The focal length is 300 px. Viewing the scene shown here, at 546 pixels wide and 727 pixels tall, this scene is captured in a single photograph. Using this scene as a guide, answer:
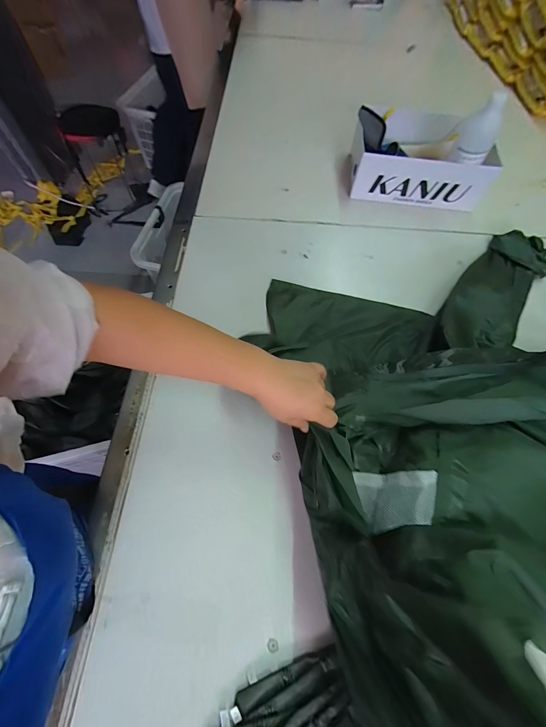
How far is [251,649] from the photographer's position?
39.9 centimetres

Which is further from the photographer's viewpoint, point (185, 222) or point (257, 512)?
point (185, 222)

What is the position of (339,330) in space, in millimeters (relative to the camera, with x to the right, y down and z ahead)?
(143, -70, 636)

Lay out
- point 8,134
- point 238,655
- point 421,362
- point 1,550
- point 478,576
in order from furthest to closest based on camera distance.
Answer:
point 8,134 → point 421,362 → point 238,655 → point 478,576 → point 1,550

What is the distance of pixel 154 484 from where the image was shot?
0.491 metres

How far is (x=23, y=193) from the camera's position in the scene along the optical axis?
1781mm

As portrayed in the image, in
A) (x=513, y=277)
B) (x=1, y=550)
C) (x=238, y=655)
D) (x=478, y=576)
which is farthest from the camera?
(x=513, y=277)

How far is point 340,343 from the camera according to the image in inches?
24.65

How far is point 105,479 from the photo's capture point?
48.4 centimetres

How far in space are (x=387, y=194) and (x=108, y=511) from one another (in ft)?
3.264

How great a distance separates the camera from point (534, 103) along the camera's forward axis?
3.890ft

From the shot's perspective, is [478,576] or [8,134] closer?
[478,576]

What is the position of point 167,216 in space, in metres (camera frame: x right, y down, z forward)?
(-0.512, -0.715, 1.446)

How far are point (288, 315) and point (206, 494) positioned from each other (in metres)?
0.384

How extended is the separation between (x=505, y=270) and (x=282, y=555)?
798 mm

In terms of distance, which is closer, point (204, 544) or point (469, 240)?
point (204, 544)

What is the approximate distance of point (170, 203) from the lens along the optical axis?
4.692 ft

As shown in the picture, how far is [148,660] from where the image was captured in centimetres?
39.2

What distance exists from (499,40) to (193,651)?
2585mm

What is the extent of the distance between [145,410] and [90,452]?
0.522 meters

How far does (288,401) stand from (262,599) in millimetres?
301

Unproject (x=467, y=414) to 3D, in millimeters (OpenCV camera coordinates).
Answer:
(321, 84, 490)

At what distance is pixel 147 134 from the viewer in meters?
1.792
